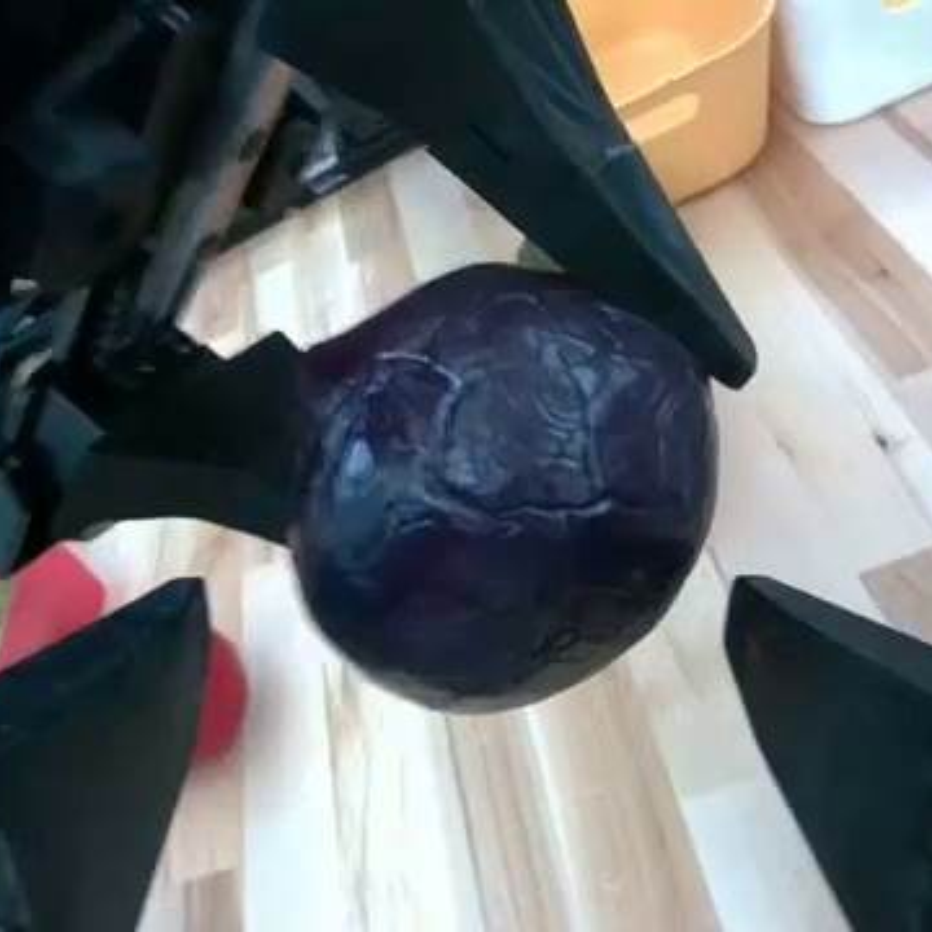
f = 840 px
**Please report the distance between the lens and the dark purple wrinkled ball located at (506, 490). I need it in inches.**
I'd say 3.7 in.

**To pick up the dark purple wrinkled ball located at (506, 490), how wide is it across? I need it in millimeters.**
Probably around 51 mm.

